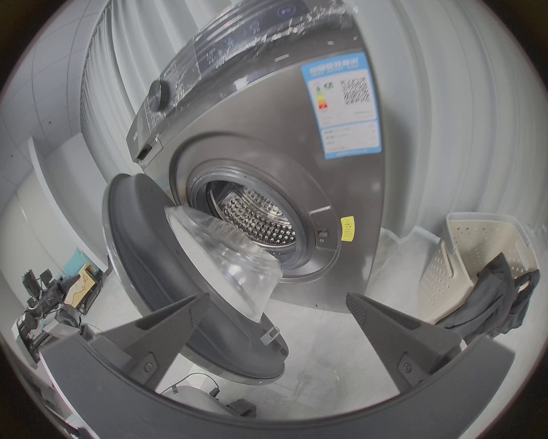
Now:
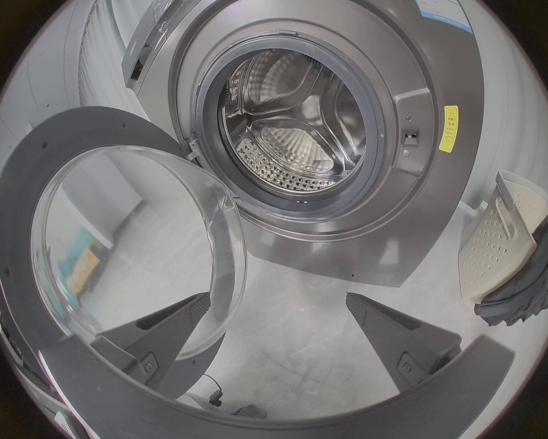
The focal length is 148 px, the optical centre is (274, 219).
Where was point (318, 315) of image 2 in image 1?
[292, 336]
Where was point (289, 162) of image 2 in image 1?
[266, 213]
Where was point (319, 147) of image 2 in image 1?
hidden
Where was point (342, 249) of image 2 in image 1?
[301, 288]
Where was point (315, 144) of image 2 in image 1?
hidden
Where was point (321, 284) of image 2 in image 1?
[295, 312]
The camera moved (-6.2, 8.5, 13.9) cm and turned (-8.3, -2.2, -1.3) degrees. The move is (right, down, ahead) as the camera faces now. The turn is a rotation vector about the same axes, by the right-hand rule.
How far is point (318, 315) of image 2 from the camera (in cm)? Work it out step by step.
Match in image 1: (292, 336)
Lens distortion: too large to triangulate
Depth by eye ≈ 42.8 cm
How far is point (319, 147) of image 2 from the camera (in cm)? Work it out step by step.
Match in image 1: hidden, so can't triangulate
Depth by eye ≈ 46.4 cm
